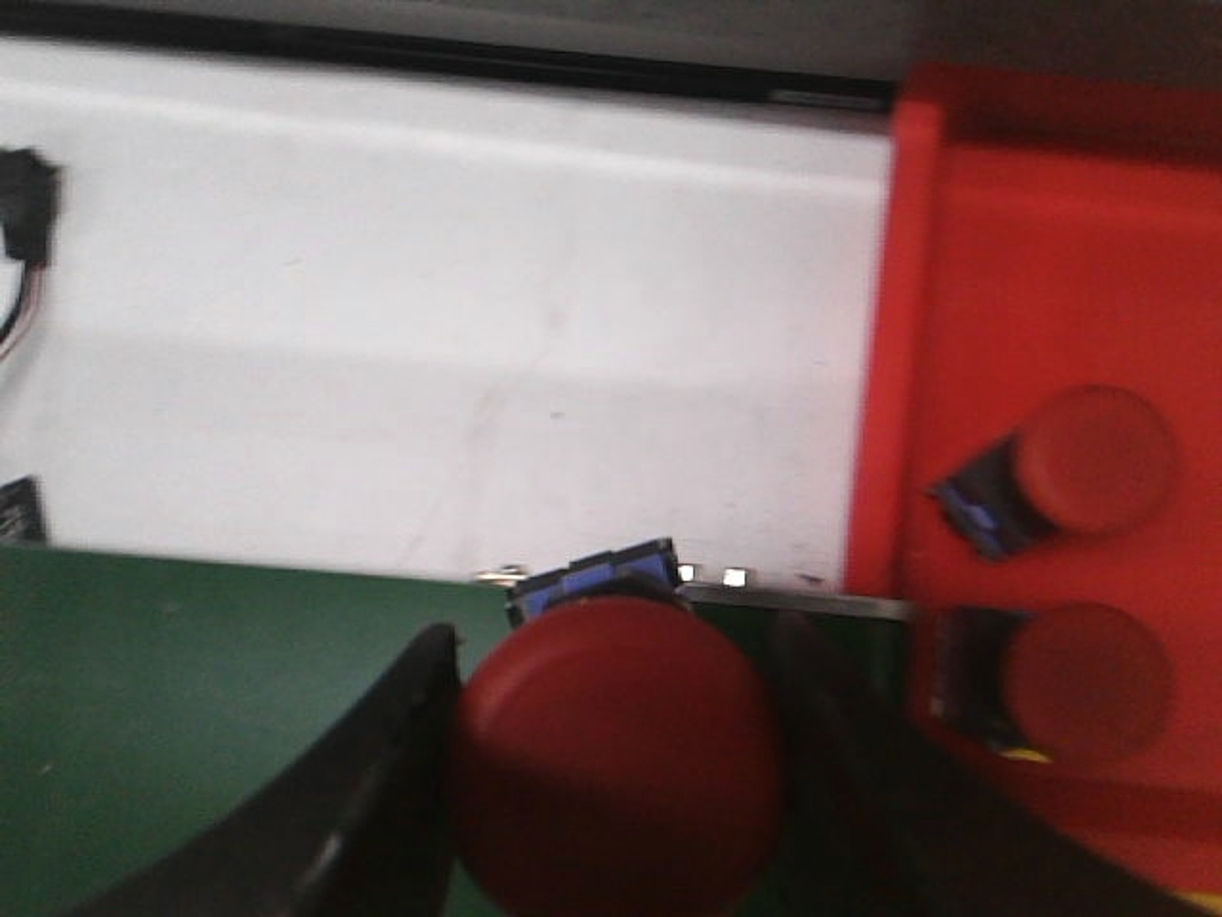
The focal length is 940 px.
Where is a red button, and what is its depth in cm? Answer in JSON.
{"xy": [617, 782], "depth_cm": 8.8}
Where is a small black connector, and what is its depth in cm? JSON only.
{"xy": [31, 180], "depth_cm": 32.7}
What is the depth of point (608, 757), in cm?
8.9
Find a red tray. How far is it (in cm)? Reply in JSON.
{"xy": [1054, 262], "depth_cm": 31.9}
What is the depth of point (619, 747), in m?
0.09
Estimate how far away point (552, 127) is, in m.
0.34
